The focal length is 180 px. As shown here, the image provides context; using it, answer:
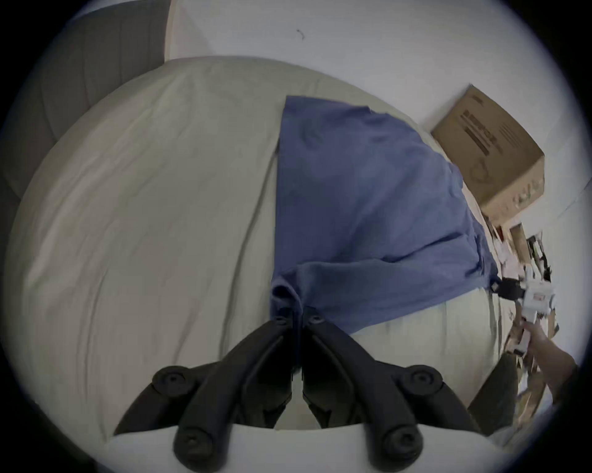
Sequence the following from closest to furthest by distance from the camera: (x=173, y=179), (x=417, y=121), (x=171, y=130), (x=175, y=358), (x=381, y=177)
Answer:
(x=175, y=358)
(x=173, y=179)
(x=171, y=130)
(x=381, y=177)
(x=417, y=121)

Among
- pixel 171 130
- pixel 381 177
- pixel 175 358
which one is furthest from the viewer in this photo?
pixel 381 177

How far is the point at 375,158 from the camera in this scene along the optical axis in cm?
22.5

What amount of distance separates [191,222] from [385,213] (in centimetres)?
19.7

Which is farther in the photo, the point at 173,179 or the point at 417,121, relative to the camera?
the point at 417,121

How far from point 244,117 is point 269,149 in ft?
0.261

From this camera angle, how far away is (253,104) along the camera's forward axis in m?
0.221

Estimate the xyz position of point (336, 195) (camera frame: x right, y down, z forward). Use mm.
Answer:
(42, -45, 180)

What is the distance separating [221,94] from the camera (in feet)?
0.720

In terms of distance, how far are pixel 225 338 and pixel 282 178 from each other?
0.152 metres

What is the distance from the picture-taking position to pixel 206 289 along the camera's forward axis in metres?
0.106

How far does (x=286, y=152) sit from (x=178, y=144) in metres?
0.126

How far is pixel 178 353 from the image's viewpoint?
82 mm

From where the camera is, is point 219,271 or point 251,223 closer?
point 219,271

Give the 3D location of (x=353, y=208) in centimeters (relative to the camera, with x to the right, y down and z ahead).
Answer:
(6.0, -3.1, 17.8)

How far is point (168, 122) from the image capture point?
0.158m

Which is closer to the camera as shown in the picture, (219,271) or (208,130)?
(219,271)

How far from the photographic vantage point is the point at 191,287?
10.3 cm

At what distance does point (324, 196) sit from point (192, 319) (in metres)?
0.160

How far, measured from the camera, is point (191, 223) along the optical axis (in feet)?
0.391

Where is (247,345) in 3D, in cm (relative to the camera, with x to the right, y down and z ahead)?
(-2.2, 4.8, 6.6)

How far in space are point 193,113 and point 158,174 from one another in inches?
4.95

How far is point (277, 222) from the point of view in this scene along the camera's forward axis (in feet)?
0.487
